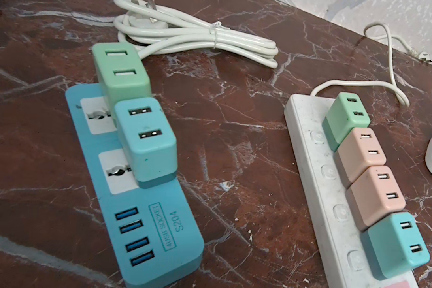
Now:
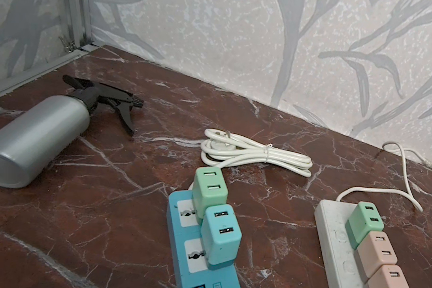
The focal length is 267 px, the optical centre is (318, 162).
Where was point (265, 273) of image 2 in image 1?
[226, 186]
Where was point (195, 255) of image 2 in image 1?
[120, 171]
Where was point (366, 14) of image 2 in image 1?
out of view
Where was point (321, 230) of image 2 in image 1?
[293, 131]
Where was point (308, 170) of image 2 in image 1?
[273, 59]
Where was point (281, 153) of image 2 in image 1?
[234, 34]
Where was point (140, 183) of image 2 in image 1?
[24, 77]
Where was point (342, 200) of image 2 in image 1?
[318, 94]
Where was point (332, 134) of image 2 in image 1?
[303, 14]
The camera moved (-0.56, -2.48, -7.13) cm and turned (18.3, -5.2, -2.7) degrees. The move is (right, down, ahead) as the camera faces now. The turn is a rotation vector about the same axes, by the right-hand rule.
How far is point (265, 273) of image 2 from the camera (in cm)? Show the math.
Same point in image 1: (226, 186)
Lens distortion: small, but non-square pixels can throw off triangulation
Estimated depth ≈ 31.2 cm
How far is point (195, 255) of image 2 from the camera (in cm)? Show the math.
Same point in image 1: (120, 171)
Lens distortion: small, but non-square pixels can throw off triangulation
Estimated depth ≈ 26.4 cm
